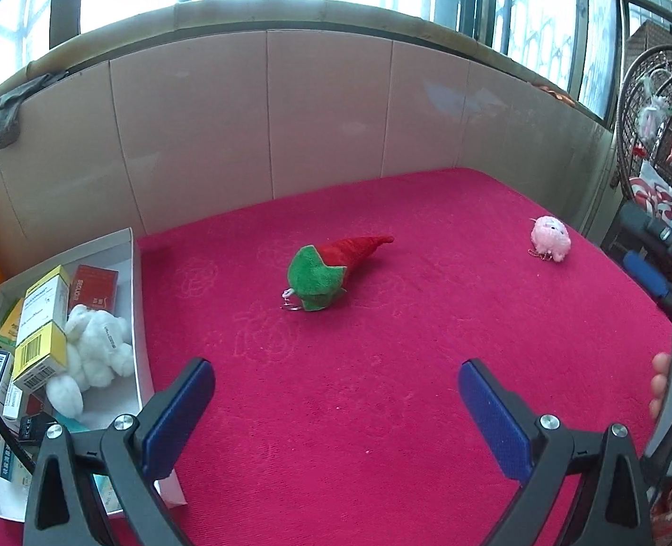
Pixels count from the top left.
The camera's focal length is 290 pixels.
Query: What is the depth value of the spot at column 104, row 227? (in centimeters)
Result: 30.2
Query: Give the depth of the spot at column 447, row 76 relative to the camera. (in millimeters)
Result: 416
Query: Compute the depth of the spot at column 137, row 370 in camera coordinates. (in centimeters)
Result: 16.1
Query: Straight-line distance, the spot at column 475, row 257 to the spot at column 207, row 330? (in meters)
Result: 0.311
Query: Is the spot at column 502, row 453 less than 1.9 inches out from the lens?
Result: no
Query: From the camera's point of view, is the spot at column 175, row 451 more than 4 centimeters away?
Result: yes
